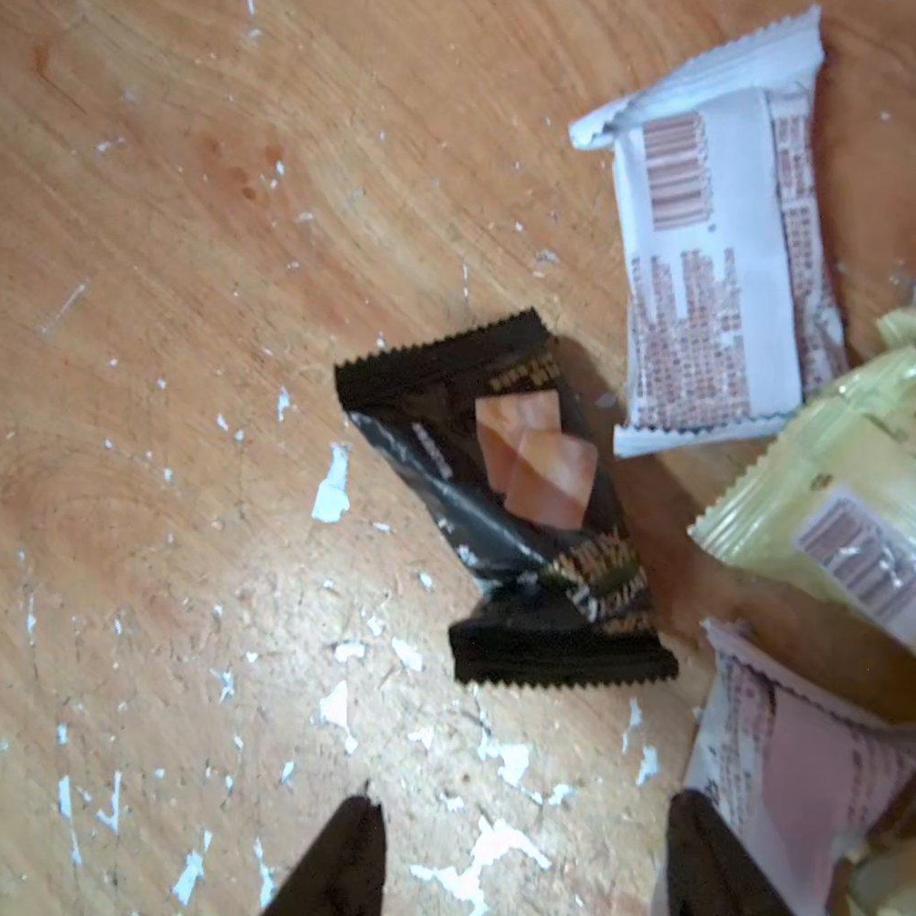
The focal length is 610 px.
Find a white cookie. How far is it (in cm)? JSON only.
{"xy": [791, 770], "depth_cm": 11.5}
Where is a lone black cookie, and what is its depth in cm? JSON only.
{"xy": [518, 516], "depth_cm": 11.8}
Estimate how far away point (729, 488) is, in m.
0.131
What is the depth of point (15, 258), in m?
0.173
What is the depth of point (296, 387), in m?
0.159
